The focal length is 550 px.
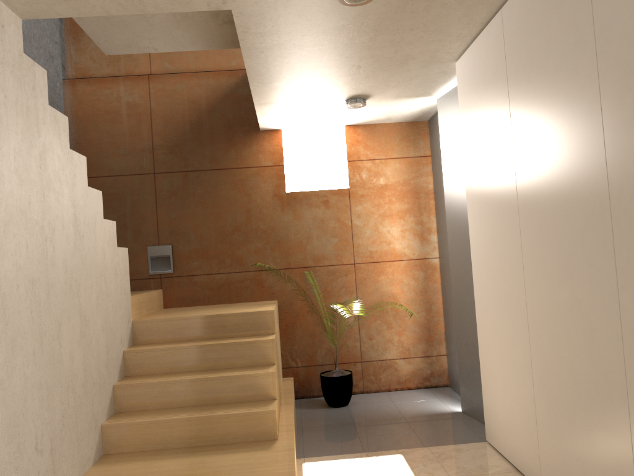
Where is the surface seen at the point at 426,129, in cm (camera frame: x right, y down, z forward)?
(105, -103, 525)

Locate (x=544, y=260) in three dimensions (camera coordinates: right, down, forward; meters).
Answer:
(1.06, 0.11, 2.56)

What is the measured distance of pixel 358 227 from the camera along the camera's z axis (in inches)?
204

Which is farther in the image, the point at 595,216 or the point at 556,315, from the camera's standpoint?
the point at 556,315

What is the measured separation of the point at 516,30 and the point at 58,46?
4192 mm

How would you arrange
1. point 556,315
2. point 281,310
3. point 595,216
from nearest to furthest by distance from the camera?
1. point 595,216
2. point 556,315
3. point 281,310

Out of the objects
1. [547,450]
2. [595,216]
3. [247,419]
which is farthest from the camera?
[247,419]

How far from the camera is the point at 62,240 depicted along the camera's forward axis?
2927 mm

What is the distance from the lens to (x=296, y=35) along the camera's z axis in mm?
3044

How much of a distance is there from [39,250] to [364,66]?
2.25 meters

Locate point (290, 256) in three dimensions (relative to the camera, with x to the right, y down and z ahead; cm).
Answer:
(-25, 17, 514)

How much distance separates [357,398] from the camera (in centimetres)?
496

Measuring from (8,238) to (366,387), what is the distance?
11.7 ft

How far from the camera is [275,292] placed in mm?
5120

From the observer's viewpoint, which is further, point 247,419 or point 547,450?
point 247,419

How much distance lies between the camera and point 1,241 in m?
2.30

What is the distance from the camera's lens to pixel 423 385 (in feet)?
16.9

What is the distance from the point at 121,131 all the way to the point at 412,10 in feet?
10.7

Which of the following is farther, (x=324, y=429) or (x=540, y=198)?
(x=324, y=429)

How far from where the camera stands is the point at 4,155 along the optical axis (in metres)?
2.37

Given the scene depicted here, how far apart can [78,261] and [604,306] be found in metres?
2.66

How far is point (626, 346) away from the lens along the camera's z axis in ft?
6.45

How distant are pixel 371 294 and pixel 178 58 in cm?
291
